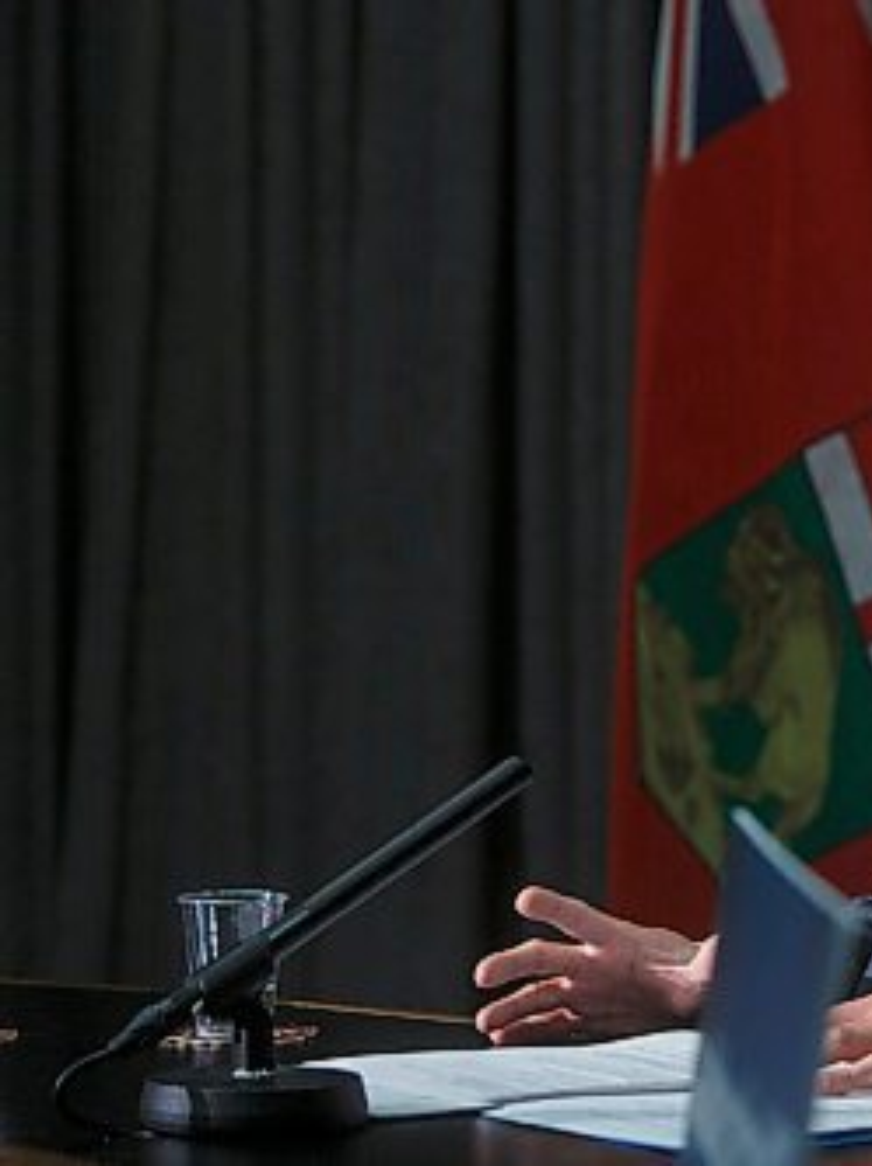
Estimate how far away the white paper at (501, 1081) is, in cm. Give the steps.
Edge pixels: (308, 1066), (700, 1039)
Real size across the view ≈ 21.0 cm
Apparent size = √((700 − 308)² + (1066 − 1039)²) = 393 px
Focal length ≈ 7430 px
Distance from the camera = focal length × real size / apparent size = 7430 × 21.0 / 393 = 397.0 cm
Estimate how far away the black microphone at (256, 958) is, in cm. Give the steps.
Edge pixels: (54, 1102), (533, 771)
Real size across the view ≈ 30.0 cm
Apparent size = √((533 − 54)² + (1102 − 771)²) = 582 px
Distance from the camera = focal length × real size / apparent size = 7430 × 30.0 / 582 = 383.0 cm
